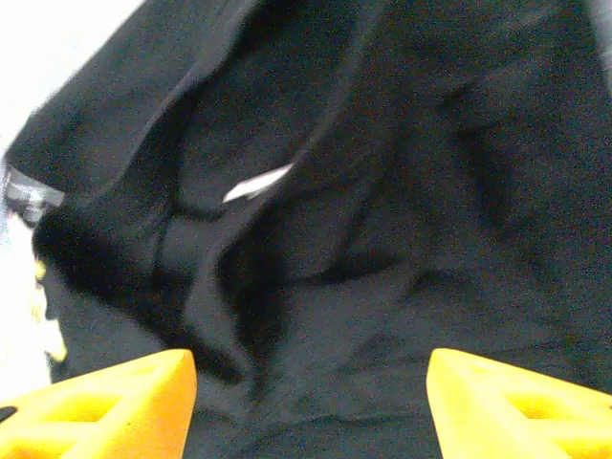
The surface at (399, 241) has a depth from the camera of 15.6cm.
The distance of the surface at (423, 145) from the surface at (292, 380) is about 12.7cm.
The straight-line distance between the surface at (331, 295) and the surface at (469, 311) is 5.8cm.
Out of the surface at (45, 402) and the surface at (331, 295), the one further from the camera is the surface at (331, 295).
